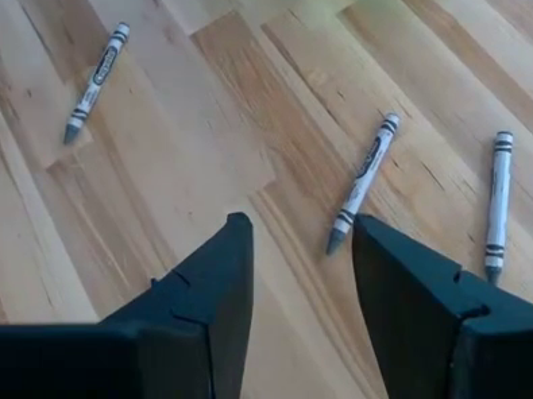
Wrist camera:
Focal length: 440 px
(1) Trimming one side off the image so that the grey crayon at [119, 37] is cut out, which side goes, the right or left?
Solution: Left.
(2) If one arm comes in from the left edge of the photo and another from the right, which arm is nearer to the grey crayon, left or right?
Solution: Left.
